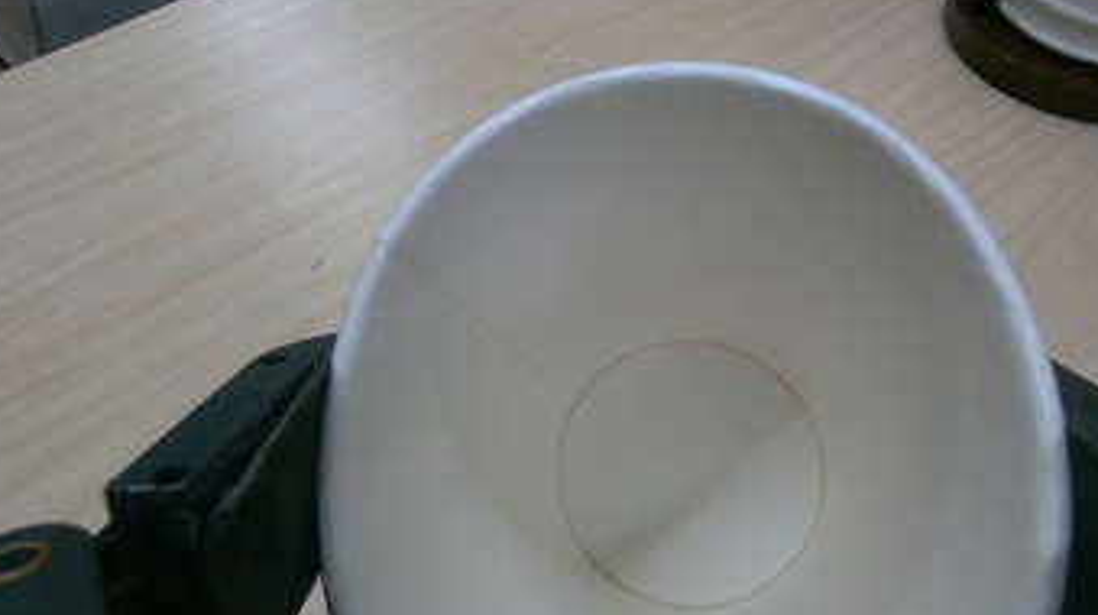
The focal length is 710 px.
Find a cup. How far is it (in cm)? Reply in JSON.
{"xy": [691, 415], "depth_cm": 11.9}
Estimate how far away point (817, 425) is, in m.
0.107
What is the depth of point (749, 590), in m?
0.109
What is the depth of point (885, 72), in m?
0.244
